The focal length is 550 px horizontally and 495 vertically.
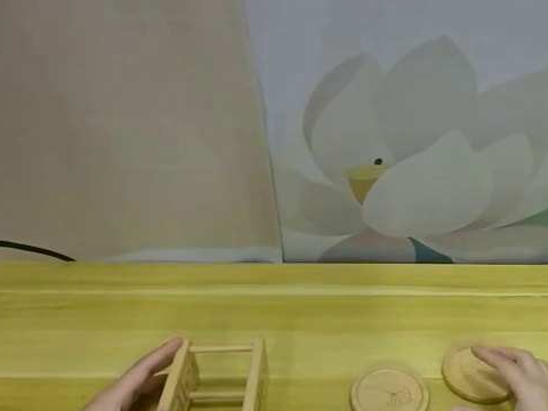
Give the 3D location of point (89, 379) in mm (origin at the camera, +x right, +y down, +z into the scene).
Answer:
(-185, 198, 599)

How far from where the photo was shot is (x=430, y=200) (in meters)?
0.65

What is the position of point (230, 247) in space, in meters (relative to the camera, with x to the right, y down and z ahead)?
(-0.054, 0.059, 0.713)

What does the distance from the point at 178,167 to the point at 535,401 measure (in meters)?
0.45

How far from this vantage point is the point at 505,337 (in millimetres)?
574

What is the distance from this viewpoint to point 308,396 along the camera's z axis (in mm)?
537

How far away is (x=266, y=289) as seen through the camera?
2.230 ft

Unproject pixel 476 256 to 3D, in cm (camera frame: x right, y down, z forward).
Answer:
(26.6, 7.5, 69.0)

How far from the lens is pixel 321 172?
636 mm

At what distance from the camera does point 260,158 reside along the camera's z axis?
61.4 centimetres

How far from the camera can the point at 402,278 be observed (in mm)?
677

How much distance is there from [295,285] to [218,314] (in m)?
0.10

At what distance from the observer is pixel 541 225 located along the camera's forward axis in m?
0.65

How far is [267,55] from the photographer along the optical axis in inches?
21.37

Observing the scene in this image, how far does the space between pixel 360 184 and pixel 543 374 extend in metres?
0.31
